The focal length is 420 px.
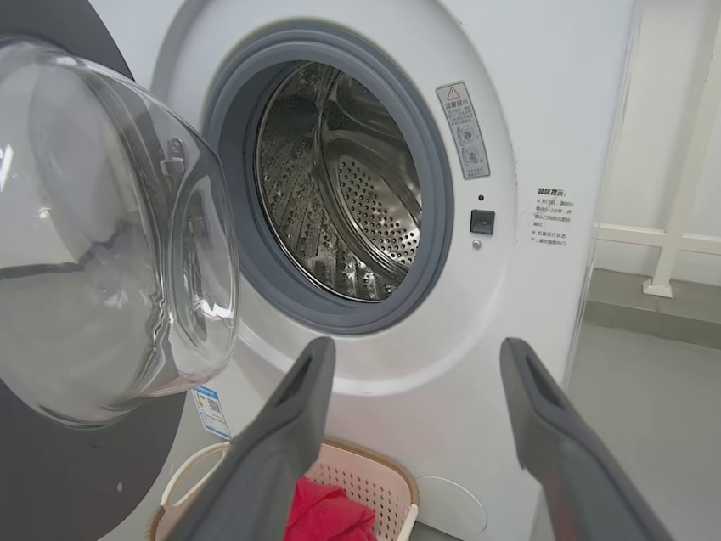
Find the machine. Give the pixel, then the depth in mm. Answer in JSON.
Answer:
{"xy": [540, 131], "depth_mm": 325}

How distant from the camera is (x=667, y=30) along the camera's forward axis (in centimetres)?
98.8

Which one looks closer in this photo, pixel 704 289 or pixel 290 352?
pixel 290 352

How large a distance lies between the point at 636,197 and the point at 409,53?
3.376 ft

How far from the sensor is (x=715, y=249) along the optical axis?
100.8 cm

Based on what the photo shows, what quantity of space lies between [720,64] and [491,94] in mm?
941

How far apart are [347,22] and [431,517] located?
588 millimetres

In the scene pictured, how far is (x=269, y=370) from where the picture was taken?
60.8 centimetres

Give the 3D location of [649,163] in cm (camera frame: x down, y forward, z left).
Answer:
(-29.0, 107.6, -77.1)

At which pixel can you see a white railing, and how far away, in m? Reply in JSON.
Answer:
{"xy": [696, 147], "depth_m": 0.964}

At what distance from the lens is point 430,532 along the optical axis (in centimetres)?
56.6

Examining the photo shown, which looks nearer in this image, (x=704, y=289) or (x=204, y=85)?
(x=204, y=85)

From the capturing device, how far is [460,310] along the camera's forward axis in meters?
0.431

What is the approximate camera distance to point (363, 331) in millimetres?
515

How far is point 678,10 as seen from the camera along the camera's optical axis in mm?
965

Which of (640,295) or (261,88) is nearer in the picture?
(261,88)

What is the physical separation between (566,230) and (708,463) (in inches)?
25.45

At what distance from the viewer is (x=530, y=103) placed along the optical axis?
1.063ft

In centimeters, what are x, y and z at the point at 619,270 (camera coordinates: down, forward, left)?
(-0.3, 120.5, -78.5)
